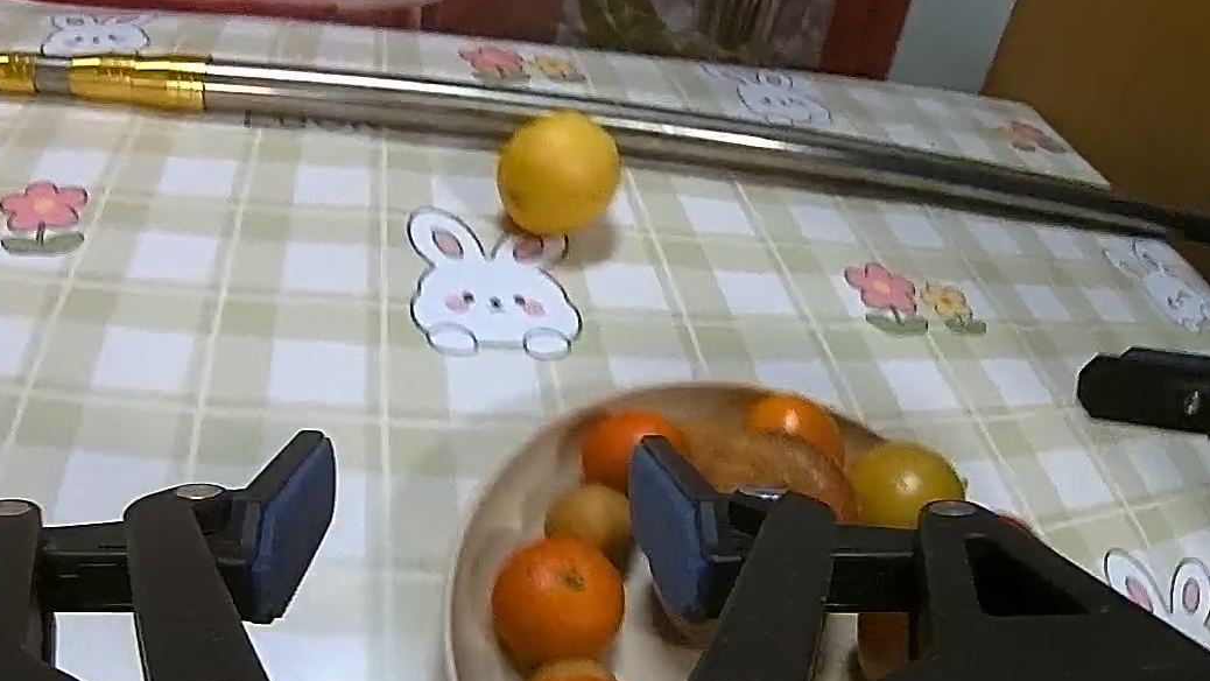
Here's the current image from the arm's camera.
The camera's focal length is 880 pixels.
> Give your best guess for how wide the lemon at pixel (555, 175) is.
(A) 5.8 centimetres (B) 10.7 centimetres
A
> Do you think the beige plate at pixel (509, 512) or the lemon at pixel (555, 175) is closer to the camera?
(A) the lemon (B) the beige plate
B
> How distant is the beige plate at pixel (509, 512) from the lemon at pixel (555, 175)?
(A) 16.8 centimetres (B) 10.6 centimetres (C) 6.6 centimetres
A
